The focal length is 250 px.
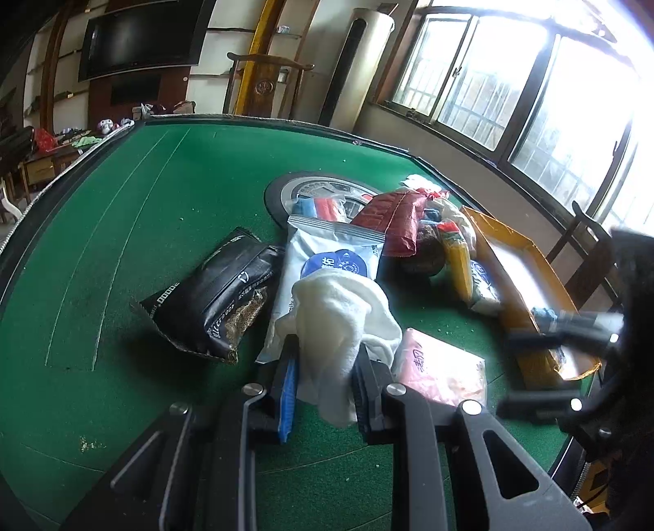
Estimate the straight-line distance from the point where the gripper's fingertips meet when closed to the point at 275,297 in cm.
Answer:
5.3

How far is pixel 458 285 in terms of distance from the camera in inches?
9.13

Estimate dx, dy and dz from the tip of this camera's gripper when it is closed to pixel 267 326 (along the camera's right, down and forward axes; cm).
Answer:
(-3.8, -0.3, 3.5)

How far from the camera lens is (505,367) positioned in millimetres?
198

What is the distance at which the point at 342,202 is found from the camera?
0.324m

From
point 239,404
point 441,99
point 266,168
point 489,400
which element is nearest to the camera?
point 239,404

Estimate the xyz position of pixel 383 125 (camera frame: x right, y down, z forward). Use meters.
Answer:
(0.487, -1.248, 1.742)

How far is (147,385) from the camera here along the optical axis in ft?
0.359

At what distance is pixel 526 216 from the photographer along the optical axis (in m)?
0.888

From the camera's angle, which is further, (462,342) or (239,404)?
(462,342)

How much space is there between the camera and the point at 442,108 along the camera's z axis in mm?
1337

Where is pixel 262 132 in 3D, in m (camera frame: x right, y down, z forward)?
(-0.139, -0.332, 0.491)

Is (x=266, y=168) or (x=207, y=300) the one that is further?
(x=266, y=168)

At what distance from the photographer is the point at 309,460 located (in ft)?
0.362

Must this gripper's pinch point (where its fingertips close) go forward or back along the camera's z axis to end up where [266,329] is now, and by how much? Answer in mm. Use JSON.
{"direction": "forward", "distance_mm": 33}

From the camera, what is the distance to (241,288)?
154 millimetres

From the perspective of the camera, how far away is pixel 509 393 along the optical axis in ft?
0.570

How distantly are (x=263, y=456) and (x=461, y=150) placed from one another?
63.55 inches

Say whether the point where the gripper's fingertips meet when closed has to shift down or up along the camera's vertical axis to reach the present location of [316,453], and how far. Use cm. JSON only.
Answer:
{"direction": "down", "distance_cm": 6.1}

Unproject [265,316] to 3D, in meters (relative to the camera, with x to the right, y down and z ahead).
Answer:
(-0.040, 0.026, 0.170)

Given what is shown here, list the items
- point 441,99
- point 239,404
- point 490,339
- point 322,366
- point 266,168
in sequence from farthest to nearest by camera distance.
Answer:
point 441,99 → point 266,168 → point 490,339 → point 322,366 → point 239,404

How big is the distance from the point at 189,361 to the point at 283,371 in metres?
0.079

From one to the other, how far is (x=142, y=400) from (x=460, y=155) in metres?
1.633

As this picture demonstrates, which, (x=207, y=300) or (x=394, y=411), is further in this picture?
(x=207, y=300)

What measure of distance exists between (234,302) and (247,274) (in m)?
0.022

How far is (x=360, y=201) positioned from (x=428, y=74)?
1950mm

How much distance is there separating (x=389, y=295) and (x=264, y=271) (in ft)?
0.371
